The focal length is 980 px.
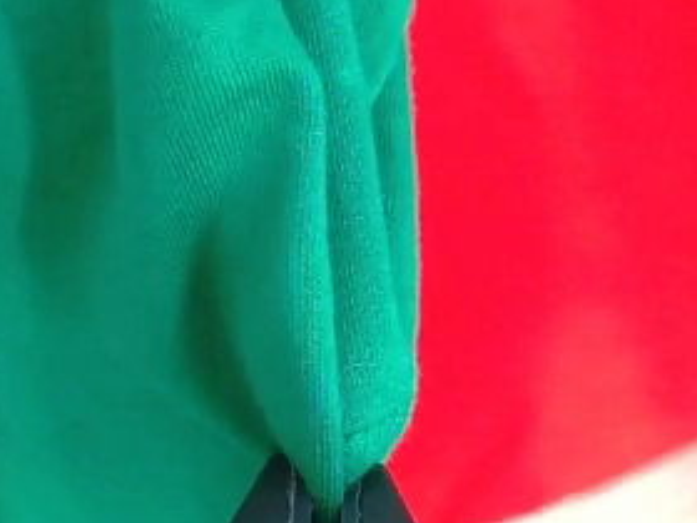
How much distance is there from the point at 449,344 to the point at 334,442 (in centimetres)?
19.5

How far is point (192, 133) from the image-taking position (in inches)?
5.77

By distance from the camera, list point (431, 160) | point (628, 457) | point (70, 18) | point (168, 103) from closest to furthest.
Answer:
point (168, 103), point (70, 18), point (431, 160), point (628, 457)

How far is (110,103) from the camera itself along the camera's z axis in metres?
0.169

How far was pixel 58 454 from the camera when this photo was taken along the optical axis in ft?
0.607

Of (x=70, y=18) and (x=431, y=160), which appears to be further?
(x=431, y=160)

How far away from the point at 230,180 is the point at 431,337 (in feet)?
0.567

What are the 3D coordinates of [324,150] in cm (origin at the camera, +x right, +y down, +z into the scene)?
(-0.3, -1.5, 14.1)

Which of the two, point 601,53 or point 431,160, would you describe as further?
point 601,53

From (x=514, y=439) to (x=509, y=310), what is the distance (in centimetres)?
4.6

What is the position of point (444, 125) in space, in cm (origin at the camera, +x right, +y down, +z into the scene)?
(2.9, -4.1, 30.4)

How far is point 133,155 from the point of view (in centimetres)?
15.5

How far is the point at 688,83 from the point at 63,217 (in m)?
0.253

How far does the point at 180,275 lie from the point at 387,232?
3.6cm

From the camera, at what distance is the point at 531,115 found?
32.1cm

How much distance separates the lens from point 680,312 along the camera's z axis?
36.9 centimetres

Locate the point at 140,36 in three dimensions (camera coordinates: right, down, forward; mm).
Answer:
(-31, -33, 149)

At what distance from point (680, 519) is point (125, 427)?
307 millimetres

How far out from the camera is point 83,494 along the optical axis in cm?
18.4

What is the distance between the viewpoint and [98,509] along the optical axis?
183mm

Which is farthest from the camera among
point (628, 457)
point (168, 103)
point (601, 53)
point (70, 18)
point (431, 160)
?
point (628, 457)

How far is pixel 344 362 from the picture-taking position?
12.9cm

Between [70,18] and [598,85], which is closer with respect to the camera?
[70,18]
